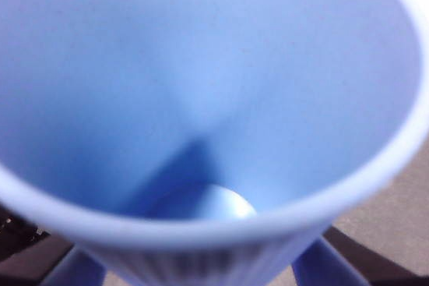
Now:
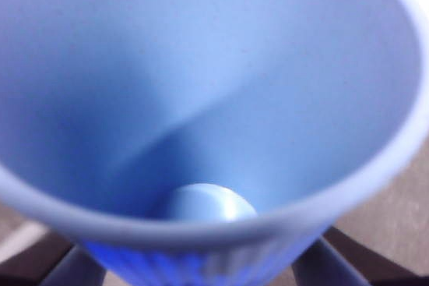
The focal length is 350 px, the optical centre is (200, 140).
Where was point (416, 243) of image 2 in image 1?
hidden
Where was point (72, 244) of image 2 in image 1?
on the gripper
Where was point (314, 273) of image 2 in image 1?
on the gripper
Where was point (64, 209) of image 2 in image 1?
on the gripper
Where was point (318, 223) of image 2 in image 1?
on the gripper
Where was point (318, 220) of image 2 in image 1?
on the gripper
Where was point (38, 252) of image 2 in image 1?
on the gripper
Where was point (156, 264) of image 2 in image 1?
on the gripper
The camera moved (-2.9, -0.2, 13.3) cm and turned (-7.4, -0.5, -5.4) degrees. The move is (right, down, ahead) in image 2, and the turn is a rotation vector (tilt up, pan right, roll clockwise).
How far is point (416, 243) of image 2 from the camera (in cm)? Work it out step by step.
Same point in image 1: hidden, so can't triangulate
Depth ~ 36.7 cm
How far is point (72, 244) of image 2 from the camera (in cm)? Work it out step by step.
Same point in image 1: it moves with the camera, so can't triangulate
Depth ~ 9.2 cm
